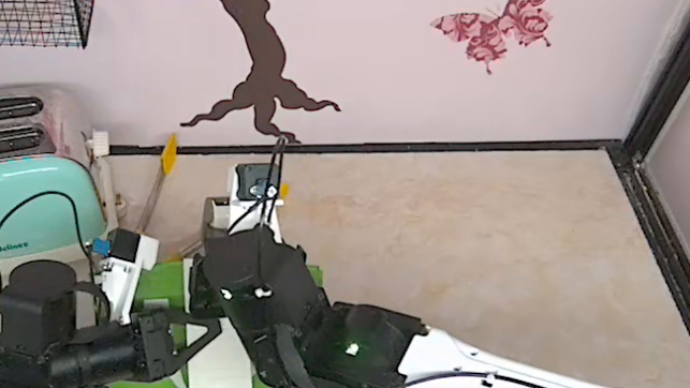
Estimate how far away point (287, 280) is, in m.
0.540
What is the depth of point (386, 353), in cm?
55.5
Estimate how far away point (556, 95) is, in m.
1.233
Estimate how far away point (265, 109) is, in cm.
122.9
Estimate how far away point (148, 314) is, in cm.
71.4
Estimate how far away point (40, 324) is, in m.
0.636
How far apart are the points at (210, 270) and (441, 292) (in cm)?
59.3
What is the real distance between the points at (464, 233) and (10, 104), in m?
0.664
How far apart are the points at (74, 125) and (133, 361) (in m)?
0.422
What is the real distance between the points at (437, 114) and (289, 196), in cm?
28.5
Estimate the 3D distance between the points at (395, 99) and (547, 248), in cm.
32.5
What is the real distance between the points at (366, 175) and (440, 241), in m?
0.165
